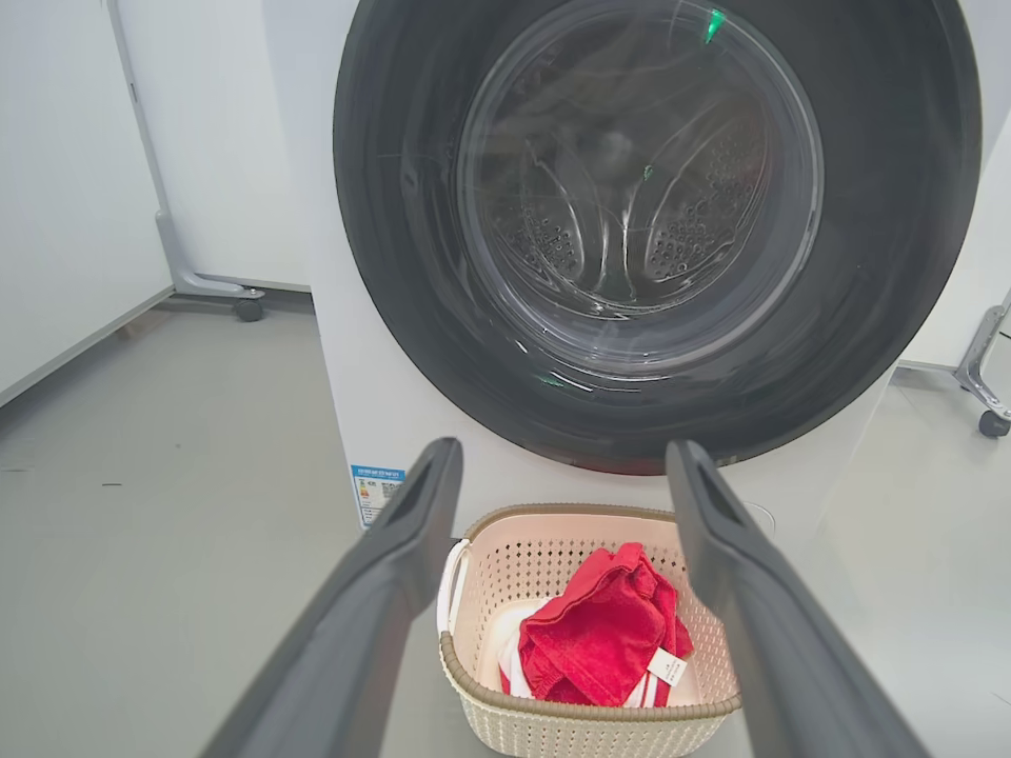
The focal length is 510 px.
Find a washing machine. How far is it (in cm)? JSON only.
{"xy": [637, 191], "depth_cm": 45.2}
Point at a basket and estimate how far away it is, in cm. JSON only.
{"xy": [515, 559], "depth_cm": 58.1}
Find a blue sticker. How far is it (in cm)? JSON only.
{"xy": [375, 480], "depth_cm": 61.1}
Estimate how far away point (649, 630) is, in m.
0.467
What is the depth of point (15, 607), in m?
0.545
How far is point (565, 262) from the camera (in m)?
0.492
